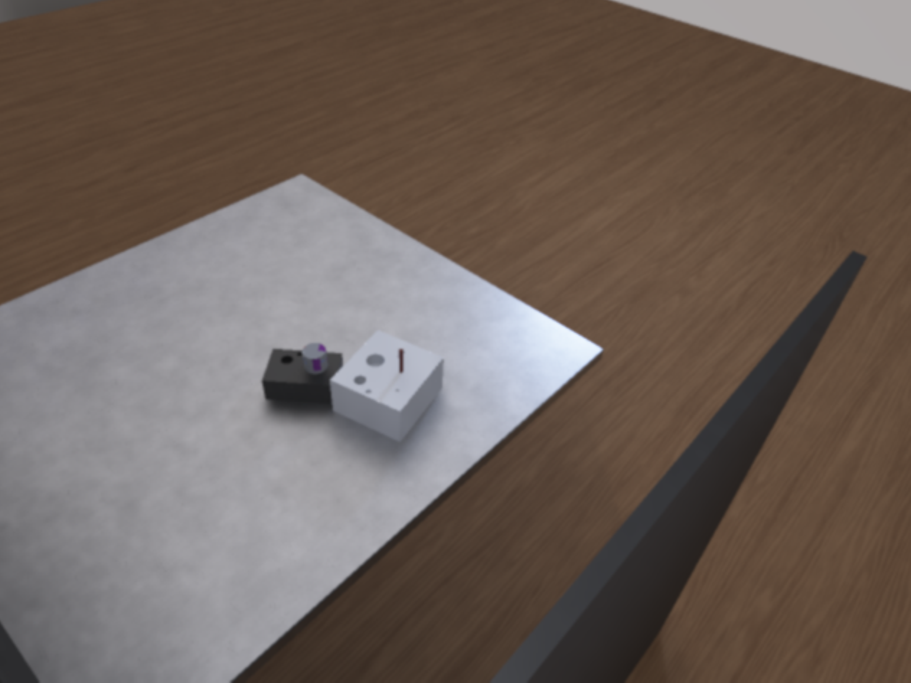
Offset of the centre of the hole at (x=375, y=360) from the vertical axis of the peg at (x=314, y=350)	10.6 cm
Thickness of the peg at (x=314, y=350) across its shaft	4.0 cm
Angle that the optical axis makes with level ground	43°
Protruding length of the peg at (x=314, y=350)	3.6 cm
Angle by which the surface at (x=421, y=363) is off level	0°
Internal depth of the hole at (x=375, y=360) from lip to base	2.3 cm
